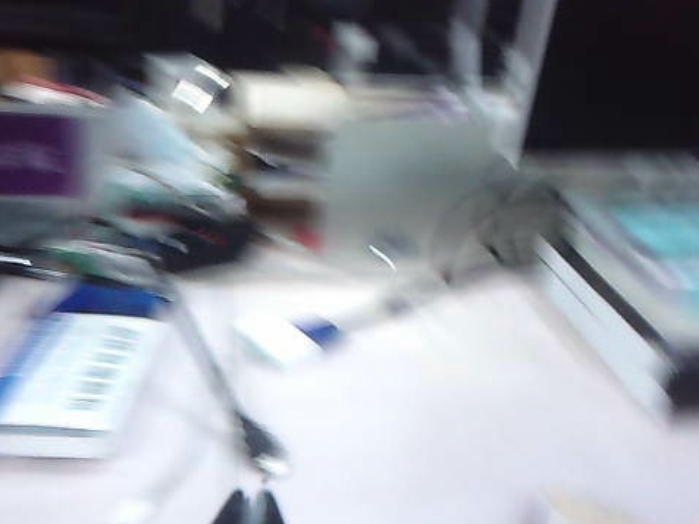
Of the spot at pixel <90, 8> and the spot at pixel <455, 388>, which has the smaller depth?
1) the spot at pixel <90, 8>
2) the spot at pixel <455, 388>
1
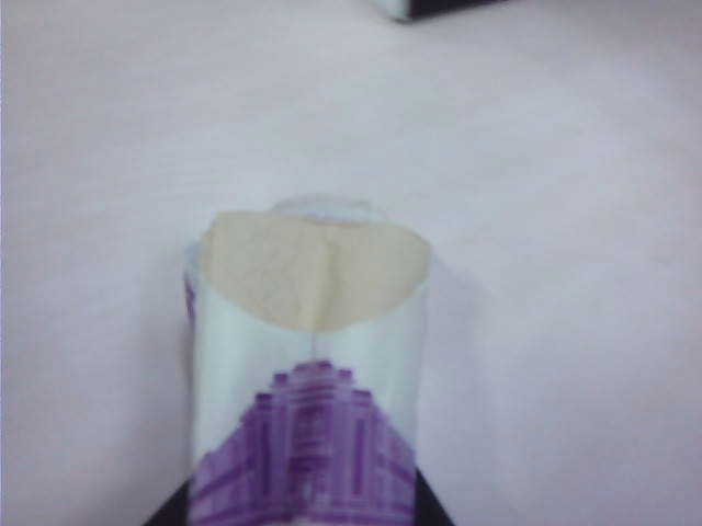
Of the spot at pixel <357, 170> and the spot at pixel <349, 496>, which has the smaller depth?
1) the spot at pixel <357, 170>
2) the spot at pixel <349, 496>
2
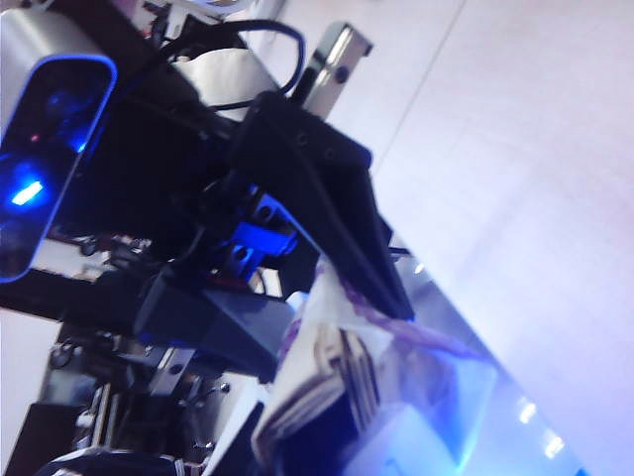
Of the spot at pixel <521, 413> and the spot at pixel <344, 230>, which has the smaller depth?
1) the spot at pixel <521, 413>
2) the spot at pixel <344, 230>
2
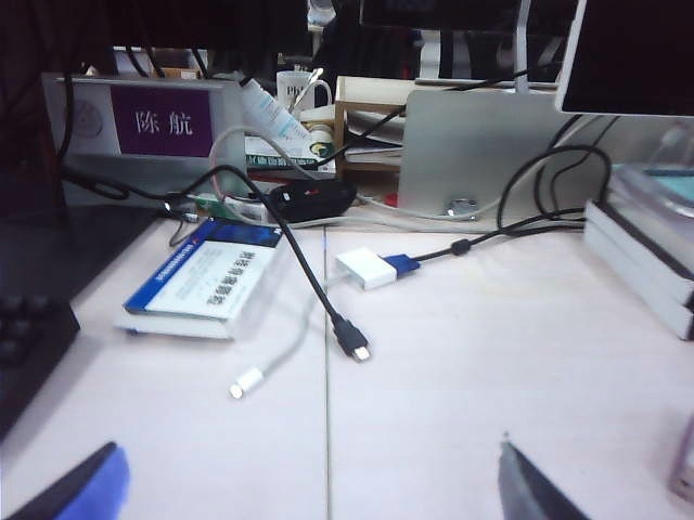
Of the spot at pixel <622, 156> and the spot at pixel <144, 416>, which has the smaller depth?
1) the spot at pixel <622, 156>
2) the spot at pixel <144, 416>
2
